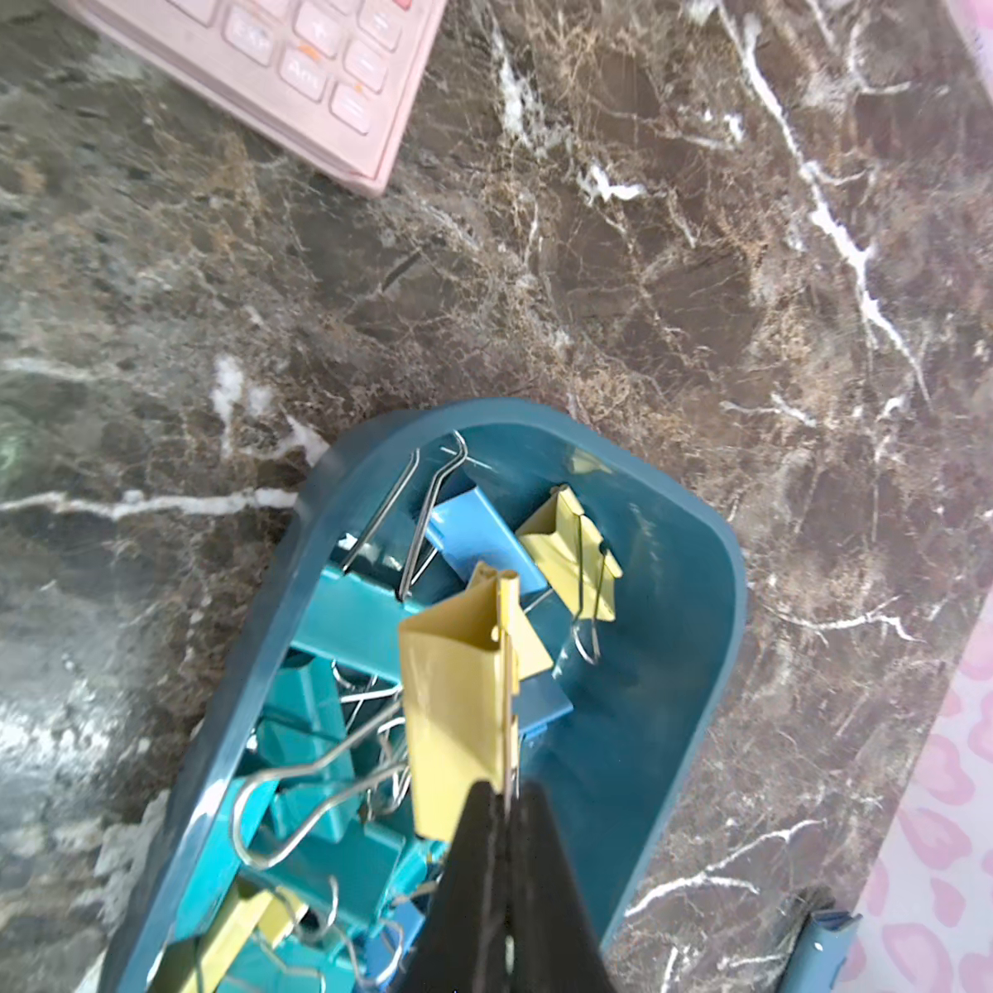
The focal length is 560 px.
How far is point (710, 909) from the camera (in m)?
0.386
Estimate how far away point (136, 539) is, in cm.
15.7
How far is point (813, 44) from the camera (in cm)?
24.1
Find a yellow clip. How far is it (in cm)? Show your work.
Position in the image: (560, 535)
Endpoints: (540, 507), (614, 617)
Span in pixels = √((614 − 540)² + (617 − 507)²) = 133 px
Physical span ≈ 5.3 cm
Depth = focal length × physical span ÷ span in pixels = 560 × 5.3 ÷ 133 = 22.3 cm
